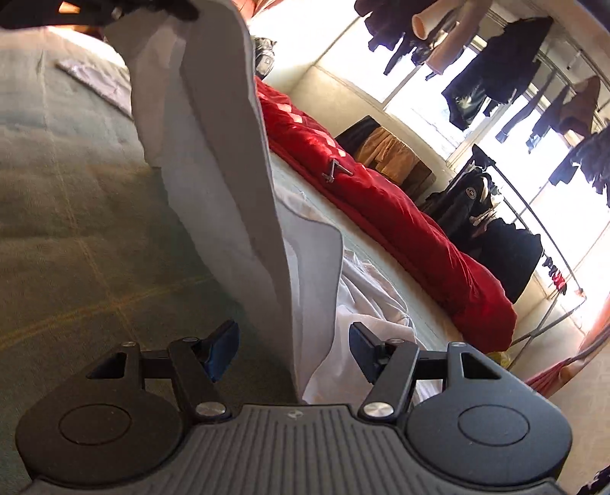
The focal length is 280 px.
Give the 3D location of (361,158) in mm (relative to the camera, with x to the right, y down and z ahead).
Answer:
(437, -680, 1755)

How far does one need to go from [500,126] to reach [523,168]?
0.42 metres

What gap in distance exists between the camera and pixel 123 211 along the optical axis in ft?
0.74

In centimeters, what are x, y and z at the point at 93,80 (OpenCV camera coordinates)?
(-40.2, -36.1, 36.8)

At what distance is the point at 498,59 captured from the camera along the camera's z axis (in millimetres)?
1040

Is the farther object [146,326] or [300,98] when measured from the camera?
[300,98]

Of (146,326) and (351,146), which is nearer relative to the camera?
(146,326)

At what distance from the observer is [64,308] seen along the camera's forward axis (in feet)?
0.43

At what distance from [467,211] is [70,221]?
1.60m

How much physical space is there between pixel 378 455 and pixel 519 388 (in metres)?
0.04

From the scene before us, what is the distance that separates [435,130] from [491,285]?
189.5 cm

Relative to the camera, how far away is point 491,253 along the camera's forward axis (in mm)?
1735

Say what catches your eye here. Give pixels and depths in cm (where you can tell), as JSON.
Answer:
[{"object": "red quilt", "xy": [400, 213], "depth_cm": 73.9}, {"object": "raised shirt", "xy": [236, 198]}]

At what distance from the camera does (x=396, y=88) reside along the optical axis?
6.784ft

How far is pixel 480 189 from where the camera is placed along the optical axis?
130.6 centimetres

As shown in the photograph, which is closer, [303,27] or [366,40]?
[303,27]

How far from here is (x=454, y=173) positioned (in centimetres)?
205.0

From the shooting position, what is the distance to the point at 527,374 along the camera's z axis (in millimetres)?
1435
